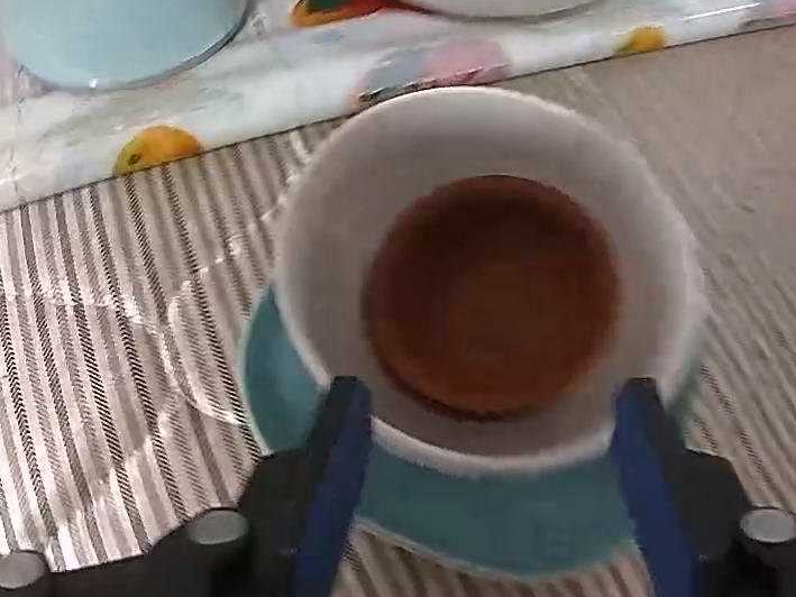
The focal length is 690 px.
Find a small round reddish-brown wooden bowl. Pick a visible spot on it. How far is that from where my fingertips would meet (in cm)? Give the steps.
Where the fingertips would meet: pixel (490, 400), depth ≈ 13.1 cm
Small round reddish-brown wooden bowl: pixel (491, 311), depth ≈ 19.9 cm
Forward = object depth − fingertip depth = 19.9 − 13.1 = 6.8 cm
Right of the fingertips ≈ 0.0 cm
Down from the fingertips ≈ -0.9 cm
Total distance = √(forward² + right² + down²) = √(6.8² + 0.0² + (-0.9)²) = 6.9 cm
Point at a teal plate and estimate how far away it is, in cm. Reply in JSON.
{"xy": [479, 519], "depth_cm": 18.4}
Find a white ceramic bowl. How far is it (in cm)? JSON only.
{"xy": [322, 216], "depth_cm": 19.3}
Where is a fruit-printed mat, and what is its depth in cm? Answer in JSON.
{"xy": [412, 70], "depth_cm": 29.8}
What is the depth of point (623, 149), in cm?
22.0
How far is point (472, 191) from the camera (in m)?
0.208
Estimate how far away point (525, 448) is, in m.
0.171
